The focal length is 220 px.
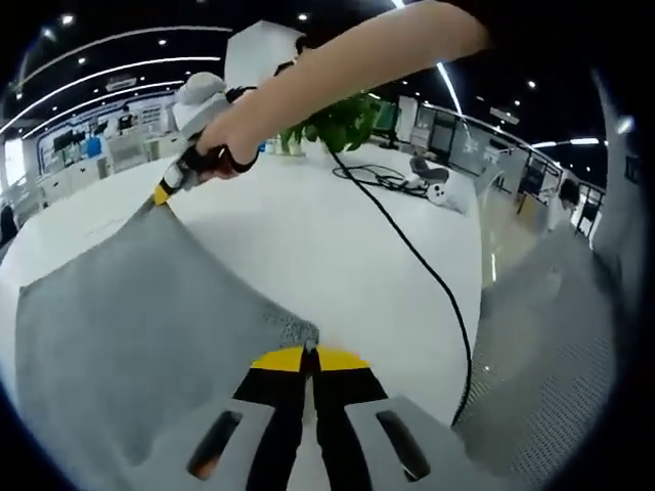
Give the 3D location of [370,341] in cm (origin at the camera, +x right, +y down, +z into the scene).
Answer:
(4.8, 8.5, 18.3)

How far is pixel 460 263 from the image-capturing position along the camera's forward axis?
308 mm

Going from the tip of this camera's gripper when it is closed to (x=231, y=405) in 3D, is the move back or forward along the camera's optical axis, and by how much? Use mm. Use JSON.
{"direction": "back", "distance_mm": 70}

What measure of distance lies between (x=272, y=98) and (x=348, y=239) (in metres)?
0.22

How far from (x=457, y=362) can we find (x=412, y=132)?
254.07 inches

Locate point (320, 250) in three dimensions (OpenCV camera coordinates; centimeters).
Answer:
(0.2, 0.1, 29.0)

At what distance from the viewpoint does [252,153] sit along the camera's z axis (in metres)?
0.21

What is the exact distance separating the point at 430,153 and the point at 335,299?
6334 mm

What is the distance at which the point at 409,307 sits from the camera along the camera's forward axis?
0.726ft

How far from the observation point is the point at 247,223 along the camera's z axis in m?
0.33

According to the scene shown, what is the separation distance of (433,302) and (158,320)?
0.29 metres

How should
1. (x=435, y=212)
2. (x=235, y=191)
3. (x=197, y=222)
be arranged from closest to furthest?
(x=197, y=222) < (x=235, y=191) < (x=435, y=212)

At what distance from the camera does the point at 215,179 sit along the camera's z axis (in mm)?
499

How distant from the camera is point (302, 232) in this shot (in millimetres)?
321

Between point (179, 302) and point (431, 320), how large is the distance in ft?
0.85

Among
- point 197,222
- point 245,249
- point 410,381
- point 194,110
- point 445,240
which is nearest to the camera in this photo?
point 410,381

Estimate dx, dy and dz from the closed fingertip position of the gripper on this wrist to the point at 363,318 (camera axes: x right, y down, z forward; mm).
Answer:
(47, 18, 79)

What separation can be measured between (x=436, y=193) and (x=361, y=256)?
39.9 cm

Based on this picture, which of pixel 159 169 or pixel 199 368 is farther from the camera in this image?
pixel 159 169

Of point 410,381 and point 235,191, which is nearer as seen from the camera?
point 410,381

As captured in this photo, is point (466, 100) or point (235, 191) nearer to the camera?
point (235, 191)

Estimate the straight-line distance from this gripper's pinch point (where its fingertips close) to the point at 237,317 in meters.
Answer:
0.09

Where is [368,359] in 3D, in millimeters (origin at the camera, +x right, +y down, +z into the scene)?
(43, 95, 166)

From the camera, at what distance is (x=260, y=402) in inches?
2.40

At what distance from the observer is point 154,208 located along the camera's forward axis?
25.1 centimetres

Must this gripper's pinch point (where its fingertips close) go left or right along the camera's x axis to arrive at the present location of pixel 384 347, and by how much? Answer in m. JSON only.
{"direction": "right", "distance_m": 0.062}

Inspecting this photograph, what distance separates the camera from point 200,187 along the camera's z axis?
44.5 centimetres
